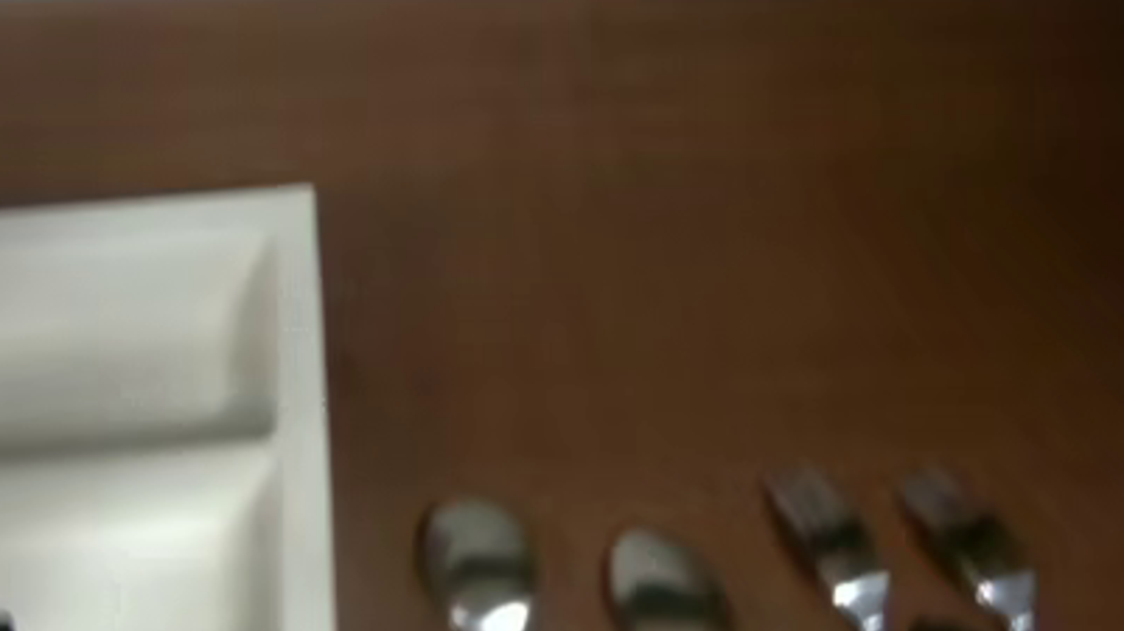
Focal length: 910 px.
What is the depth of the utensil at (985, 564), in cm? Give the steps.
True size ≈ 2.9 cm
Edge pixels: (962, 585), (1015, 539)
Size in the image = √((1015 - 962)² + (585 - 539)²) = 70 px
Depth = focal length · true size / size in the image = 910 · 2.9 / 70 = 37.7 cm
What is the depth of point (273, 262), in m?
0.376
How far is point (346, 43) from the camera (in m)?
0.510
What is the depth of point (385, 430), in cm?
39.2
